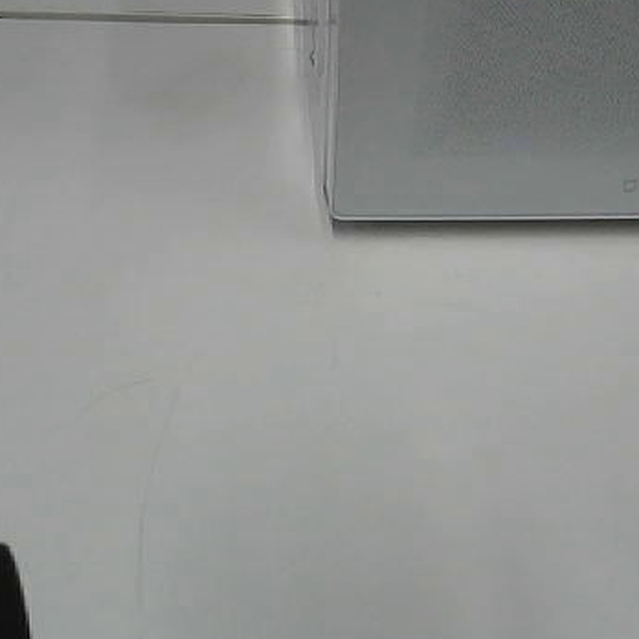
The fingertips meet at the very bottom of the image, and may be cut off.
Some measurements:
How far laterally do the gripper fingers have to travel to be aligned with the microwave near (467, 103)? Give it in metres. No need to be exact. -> 0.05 m right
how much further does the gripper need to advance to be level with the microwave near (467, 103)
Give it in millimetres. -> 402 mm
